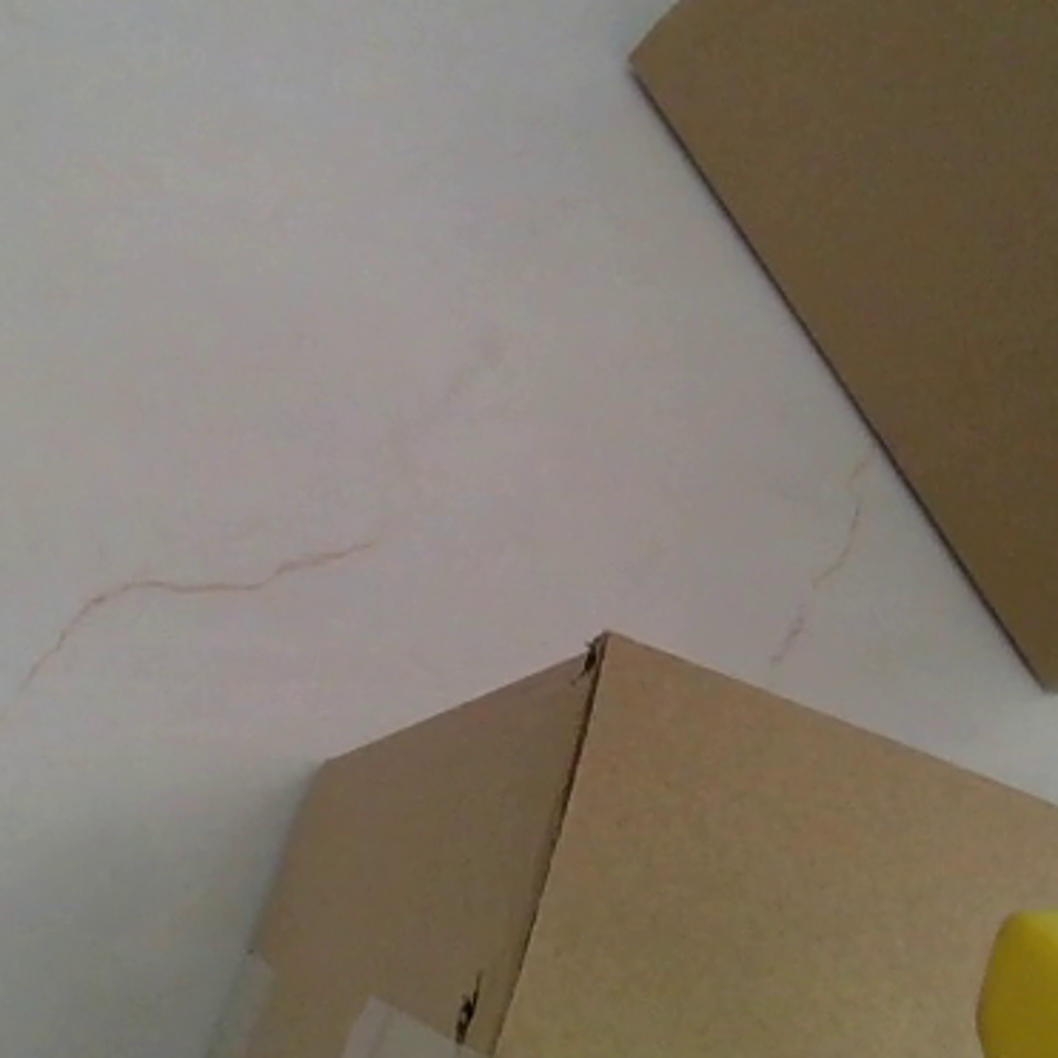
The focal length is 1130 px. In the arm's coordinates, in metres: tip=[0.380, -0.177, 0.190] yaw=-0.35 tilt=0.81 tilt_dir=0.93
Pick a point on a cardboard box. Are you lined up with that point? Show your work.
Cardboard box: pixel (1002, 118)
Going straight down, the gripper lands at: (202, 949)
Error right in the picture ≈ 0.167 m
Error up in the picture ≈ 0.182 m
Picture right, in the arm's axes = (cos(yaw), sin(yaw)) = (cos(-0.35), sin(-0.35)) = (0.939, -0.343)
Picture up, in the arm's axes = (-sin(yaw), cos(yaw)) = (0.343, 0.939)
Move = error right * picture right + error up * picture up = 0.167 * (0.939, -0.343) + 0.182 * (0.343, 0.939) = (0.219, 0.114) m
Goal = tip + move = (0.380, -0.177) + (0.219, 0.114) = (0.599, -0.063) m
Length of the move = sqrt(0.219^2 + 0.114^2) = 0.247 m
Lined up (within 0.02 m)? 0.247 >= 0.02, so no
